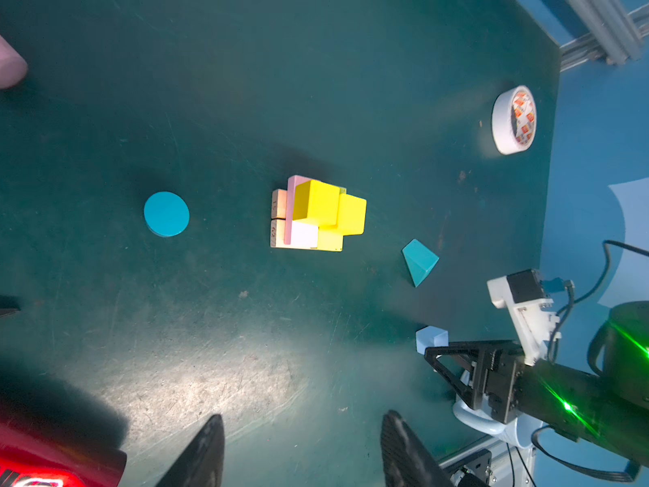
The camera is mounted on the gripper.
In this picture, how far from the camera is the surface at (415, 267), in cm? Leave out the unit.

36.8

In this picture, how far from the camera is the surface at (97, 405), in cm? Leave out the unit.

18.8

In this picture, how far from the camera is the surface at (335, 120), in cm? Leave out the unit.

31.4

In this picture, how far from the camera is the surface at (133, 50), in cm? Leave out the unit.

20.9

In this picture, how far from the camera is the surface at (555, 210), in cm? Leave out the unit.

61.0

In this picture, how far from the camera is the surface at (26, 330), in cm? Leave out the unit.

16.7

